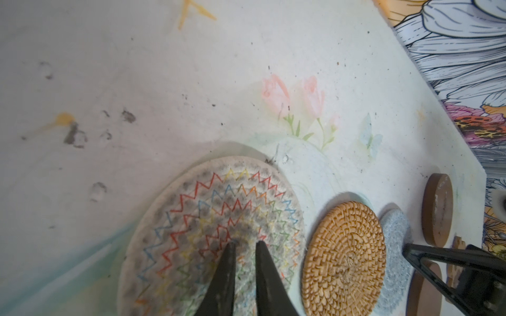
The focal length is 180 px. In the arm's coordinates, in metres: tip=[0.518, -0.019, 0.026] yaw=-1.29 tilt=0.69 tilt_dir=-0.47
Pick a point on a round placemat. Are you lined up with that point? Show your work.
Round placemat: at (232, 200)
Where the gripper would land if it went straight down: (239, 249)
Error right in the image ≈ -0.005 m
Error up in the image ≈ 0.026 m
Image right, in the arm's axes = (cos(yaw), sin(yaw)) = (cos(-1.29), sin(-1.29)) = (0.277, -0.961)
Image up, in the arm's axes = (-sin(yaw), cos(yaw)) = (0.961, 0.277)
Move = error right × image right + error up × image up = -0.005 × (0.277, -0.961) + 0.026 × (0.961, 0.277) = (0.024, 0.012) m
New position = tip + move = (0.518, -0.019) + (0.024, 0.012) = (0.542, -0.007) m
Distance to move = √(0.024² + 0.012²) = 0.027 m
Lined up (within 0.02 m)? 0.027 ≥ 0.02, so no
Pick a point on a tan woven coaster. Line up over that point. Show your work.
Tan woven coaster: at (343, 273)
Where the gripper would land if it went straight down: (239, 249)
Error right in the image ≈ 0.100 m
Error up in the image ≈ -0.046 m
Image right, in the arm's axes = (cos(yaw), sin(yaw)) = (cos(-1.29), sin(-1.29)) = (0.277, -0.961)
Image up, in the arm's axes = (-sin(yaw), cos(yaw)) = (0.961, 0.277)
Move = error right × image right + error up × image up = 0.100 × (0.277, -0.961) + (-0.046) × (0.961, 0.277) = (-0.017, -0.109) m
New position = tip + move = (0.518, -0.019) + (-0.017, -0.109) = (0.501, -0.128) m
Distance to move = √((-0.017)² + (-0.109)²) = 0.110 m
Lined up before the move (within 0.02 m)? 0.110 ≥ 0.02, so no
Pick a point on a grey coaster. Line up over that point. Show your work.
Grey coaster: at (394, 222)
Where the gripper would land if it went straight down: (239, 249)
Error right in the image ≈ 0.201 m
Error up in the image ≈ -0.022 m (measured in the arm's xy plane; from this camera angle, the point appears above the landing spot)
Image right, in the arm's axes = (cos(yaw), sin(yaw)) = (cos(-1.29), sin(-1.29)) = (0.277, -0.961)
Image up, in the arm's axes = (-sin(yaw), cos(yaw)) = (0.961, 0.277)
Move = error right × image right + error up × image up = 0.201 × (0.277, -0.961) + (-0.022) × (0.961, 0.277) = (0.035, -0.199) m
New position = tip + move = (0.518, -0.019) + (0.035, -0.199) = (0.553, -0.218) m
Distance to move = √(0.035² + (-0.199)²) = 0.202 m
Lined up before the move (within 0.02 m)? 0.202 ≥ 0.02, so no
